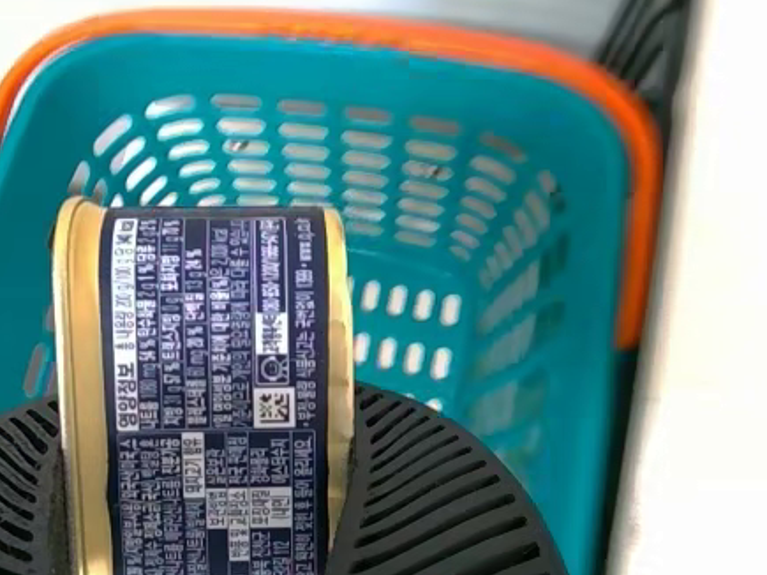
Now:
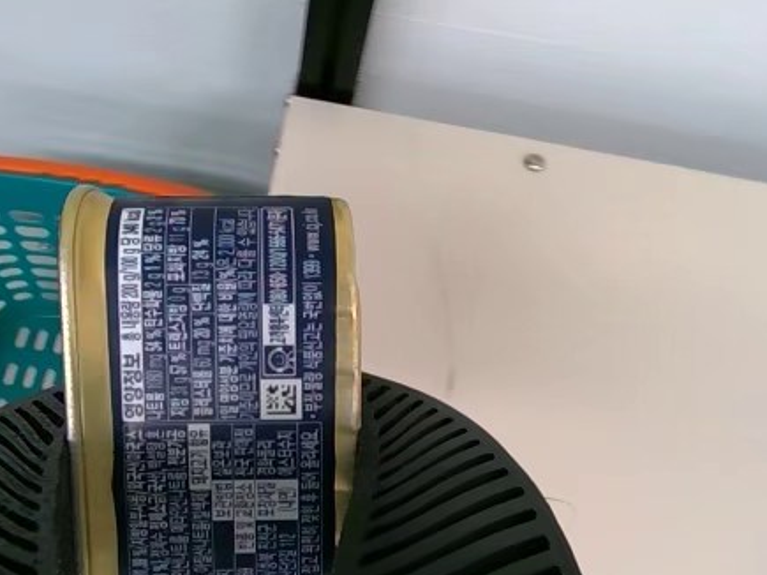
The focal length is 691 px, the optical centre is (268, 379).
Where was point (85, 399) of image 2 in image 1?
moved
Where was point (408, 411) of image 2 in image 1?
on the gripper
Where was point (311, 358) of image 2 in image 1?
moved
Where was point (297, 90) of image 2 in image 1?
out of view
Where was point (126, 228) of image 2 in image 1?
moved
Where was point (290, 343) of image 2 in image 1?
moved
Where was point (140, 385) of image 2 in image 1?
moved
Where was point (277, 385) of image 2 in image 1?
moved
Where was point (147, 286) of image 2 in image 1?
moved
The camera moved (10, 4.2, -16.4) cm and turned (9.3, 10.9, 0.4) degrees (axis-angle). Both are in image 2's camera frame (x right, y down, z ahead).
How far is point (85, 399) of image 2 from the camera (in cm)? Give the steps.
In image 1: it moved, so can't triangulate
Depth by eye ≈ 11.1 cm
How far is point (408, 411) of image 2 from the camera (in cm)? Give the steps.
In image 1: it moves with the camera, so can't triangulate
Depth by eye ≈ 11.9 cm
